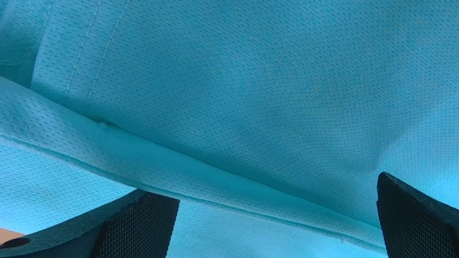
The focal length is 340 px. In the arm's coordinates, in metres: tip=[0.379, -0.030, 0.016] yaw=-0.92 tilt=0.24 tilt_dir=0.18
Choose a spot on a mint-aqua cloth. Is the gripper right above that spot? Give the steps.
Mint-aqua cloth: pixel (226, 75)
Spot straight below the gripper: (277, 175)
Gap right in the picture: about -0.017 m
Gap up in the picture: about 0.048 m
Picture right, in the arm's axes = (cos(yaw), sin(yaw)) = (cos(-0.92), sin(-0.92)) = (0.606, -0.796)
Picture up, in the arm's axes = (-sin(yaw), cos(yaw)) = (0.796, 0.606)
Move = gap right * picture right + gap up * picture up = -0.017 * (0.606, -0.796) + 0.048 * (0.796, 0.606) = (0.028, 0.043) m
Target = tip + move = (0.379, -0.030) + (0.028, 0.043) = (0.407, 0.013) m
Distance to move = sqrt(0.028^2 + 0.043^2) = 0.051 m
Lined up (within 0.02 m)? 0.051 >= 0.02, so no
